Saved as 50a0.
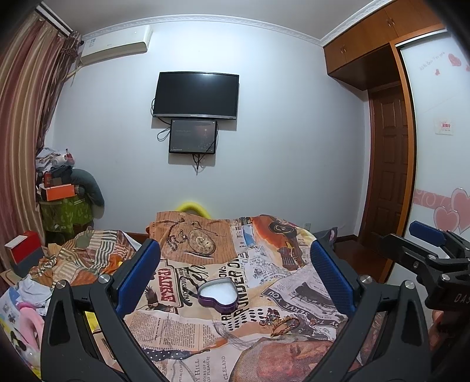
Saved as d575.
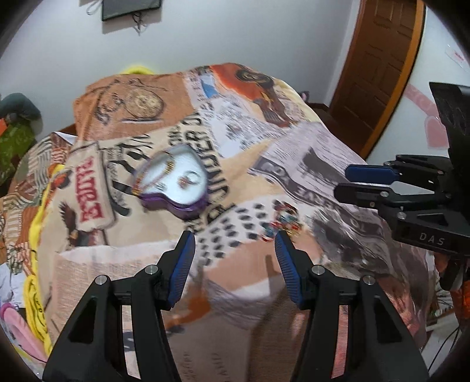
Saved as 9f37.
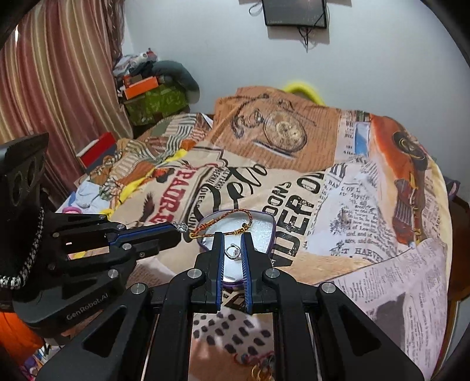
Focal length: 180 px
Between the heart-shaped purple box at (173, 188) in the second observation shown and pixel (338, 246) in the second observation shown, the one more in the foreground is pixel (338, 246) in the second observation shown.
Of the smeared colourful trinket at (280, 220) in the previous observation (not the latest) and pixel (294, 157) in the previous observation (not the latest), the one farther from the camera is pixel (294, 157) in the previous observation (not the latest).
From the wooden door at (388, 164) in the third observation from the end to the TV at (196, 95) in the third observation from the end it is 2.1 metres.
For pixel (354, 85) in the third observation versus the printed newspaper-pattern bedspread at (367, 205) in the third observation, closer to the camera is the printed newspaper-pattern bedspread at (367, 205) in the third observation.
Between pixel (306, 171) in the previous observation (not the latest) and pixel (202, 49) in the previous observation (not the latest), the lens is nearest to pixel (306, 171) in the previous observation (not the latest).
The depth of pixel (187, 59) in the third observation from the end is 1.4 metres.
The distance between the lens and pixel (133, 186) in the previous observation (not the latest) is 0.2 metres.
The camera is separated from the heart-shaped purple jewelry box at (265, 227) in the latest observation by 0.2 metres.
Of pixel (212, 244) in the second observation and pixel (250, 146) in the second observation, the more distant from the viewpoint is pixel (250, 146) in the second observation.
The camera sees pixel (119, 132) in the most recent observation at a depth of 1.4 metres.
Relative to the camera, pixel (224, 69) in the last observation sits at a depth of 1.2 metres.
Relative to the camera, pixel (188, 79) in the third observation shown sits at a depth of 1.3 metres.
